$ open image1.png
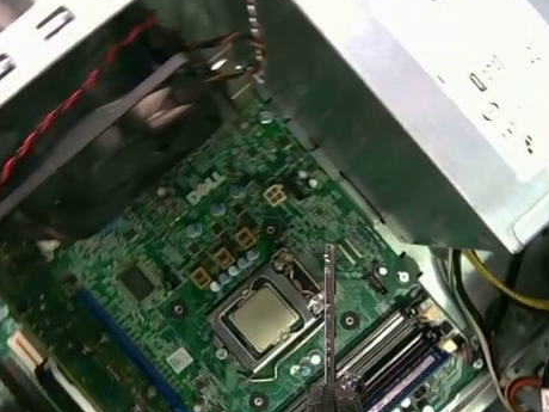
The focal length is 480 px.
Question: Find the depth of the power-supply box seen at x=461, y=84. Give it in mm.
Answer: It's 156 mm away.

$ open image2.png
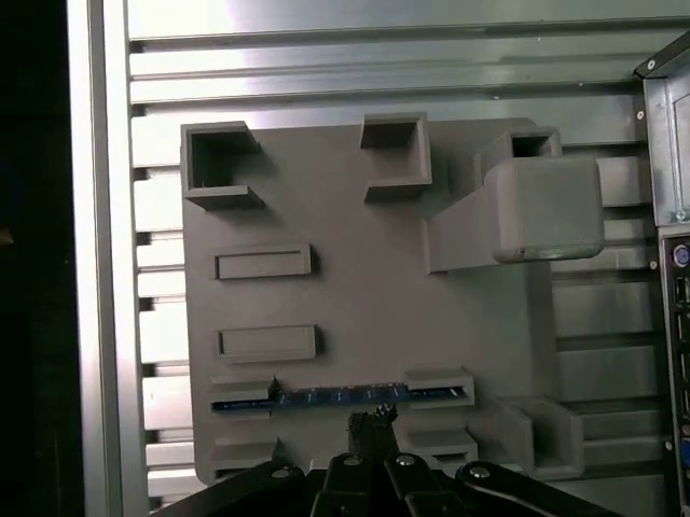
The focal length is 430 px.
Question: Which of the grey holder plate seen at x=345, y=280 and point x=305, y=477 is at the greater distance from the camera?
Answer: The grey holder plate seen at x=345, y=280, I'd say.

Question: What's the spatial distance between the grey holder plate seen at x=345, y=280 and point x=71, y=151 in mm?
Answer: ~187 mm

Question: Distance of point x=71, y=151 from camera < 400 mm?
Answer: yes

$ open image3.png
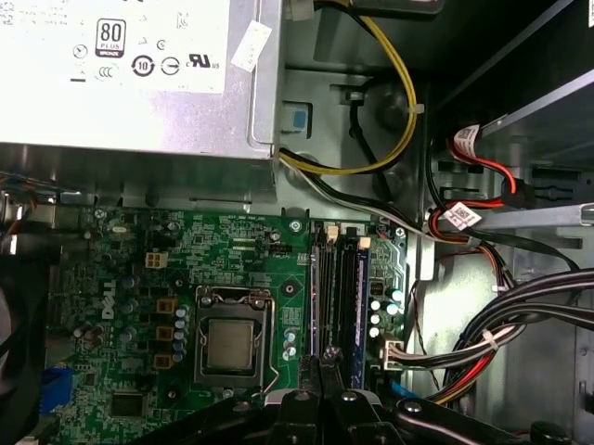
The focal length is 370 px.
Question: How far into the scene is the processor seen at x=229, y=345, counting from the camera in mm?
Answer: Looks like 243 mm.

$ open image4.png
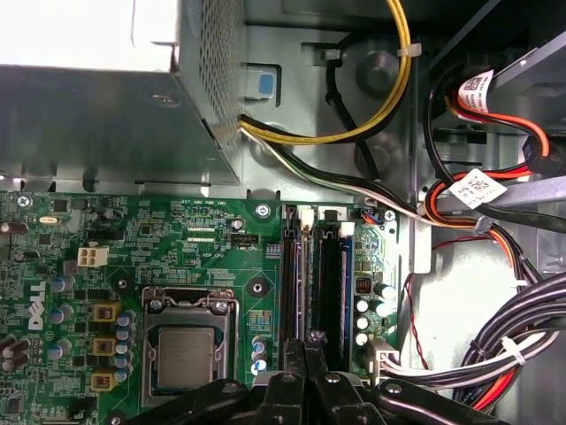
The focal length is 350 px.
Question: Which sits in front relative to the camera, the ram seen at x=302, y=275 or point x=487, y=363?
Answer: Point x=487, y=363 sits closer.

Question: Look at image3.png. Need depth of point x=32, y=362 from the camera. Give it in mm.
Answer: 190 mm.

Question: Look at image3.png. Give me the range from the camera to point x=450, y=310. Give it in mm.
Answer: 271 mm.

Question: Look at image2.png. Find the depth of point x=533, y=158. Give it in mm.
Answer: 118 mm.

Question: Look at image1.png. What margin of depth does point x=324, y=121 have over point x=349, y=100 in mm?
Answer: By about 60 mm.

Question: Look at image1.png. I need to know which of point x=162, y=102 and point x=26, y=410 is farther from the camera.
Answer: Point x=26, y=410 lies farther out.

